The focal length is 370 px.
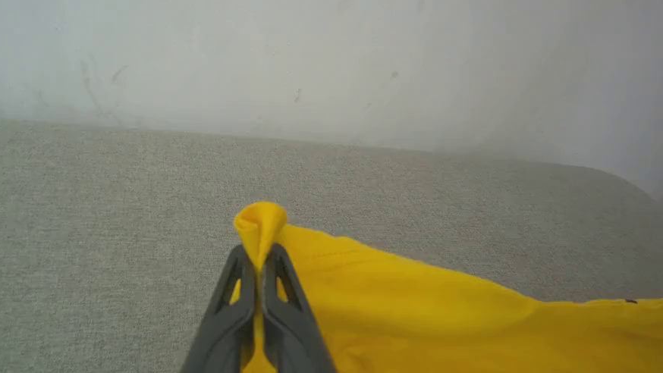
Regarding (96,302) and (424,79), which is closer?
(96,302)

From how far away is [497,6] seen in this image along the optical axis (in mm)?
508

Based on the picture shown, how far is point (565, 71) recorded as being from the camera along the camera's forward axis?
62.0 centimetres

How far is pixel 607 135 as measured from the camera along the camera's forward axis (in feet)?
2.505

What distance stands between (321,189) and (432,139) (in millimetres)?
353

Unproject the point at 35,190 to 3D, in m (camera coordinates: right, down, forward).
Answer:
(-0.222, 0.003, 0.252)

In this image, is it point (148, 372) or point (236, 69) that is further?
point (236, 69)

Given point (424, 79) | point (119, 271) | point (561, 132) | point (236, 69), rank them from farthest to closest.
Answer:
point (561, 132), point (424, 79), point (236, 69), point (119, 271)

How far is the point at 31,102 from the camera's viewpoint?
1.371ft

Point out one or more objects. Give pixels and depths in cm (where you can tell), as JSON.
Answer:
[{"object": "pale wall", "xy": [274, 29], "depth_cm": 44.5}, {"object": "fabric", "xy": [434, 331]}]

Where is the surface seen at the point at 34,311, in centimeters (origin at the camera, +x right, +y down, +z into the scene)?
(-16.7, 7.1, 18.6)

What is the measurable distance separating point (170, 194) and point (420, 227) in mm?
215

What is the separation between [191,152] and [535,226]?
13.68 inches

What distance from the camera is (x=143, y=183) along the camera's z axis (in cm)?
29.0

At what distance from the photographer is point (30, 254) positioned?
0.690ft

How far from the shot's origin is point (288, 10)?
0.436 m

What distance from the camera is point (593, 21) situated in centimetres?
56.8

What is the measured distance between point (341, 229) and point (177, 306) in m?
0.143
